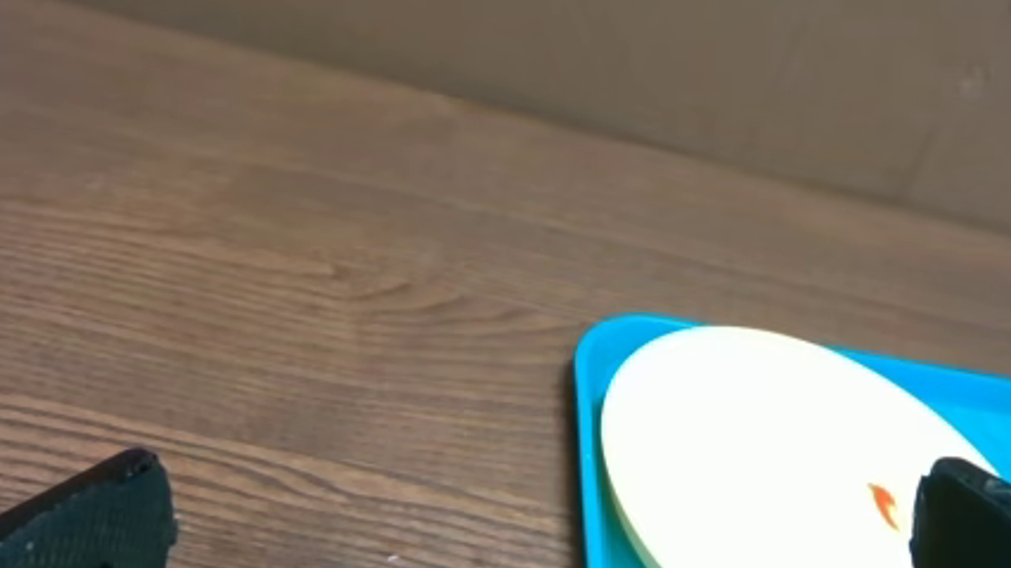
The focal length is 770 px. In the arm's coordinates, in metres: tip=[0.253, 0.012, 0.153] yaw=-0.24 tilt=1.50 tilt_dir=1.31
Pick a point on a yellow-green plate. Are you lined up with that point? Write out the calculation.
Yellow-green plate: pixel (777, 443)
Going straight down, the gripper lands: below the image
Offset right in the image ~ 0.152 m
Offset up in the image ~ 0.183 m
Image right, in the arm's axes = (cos(yaw), sin(yaw)) = (cos(-0.24), sin(-0.24)) = (0.971, -0.238)
Image up, in the arm's axes = (-sin(yaw), cos(yaw)) = (0.238, 0.971)
Move = offset right * image right + offset up * image up = 0.152 * (0.971, -0.238) + 0.183 * (0.238, 0.971) = (0.191, 0.142) m
Target = tip + move = (0.253, 0.012) + (0.191, 0.142) = (0.444, 0.154) m
Distance to move = sqrt(0.191**2 + 0.142**2) = 0.238 m
Lined up (within 0.02 m)? 0.238 >= 0.02, so no
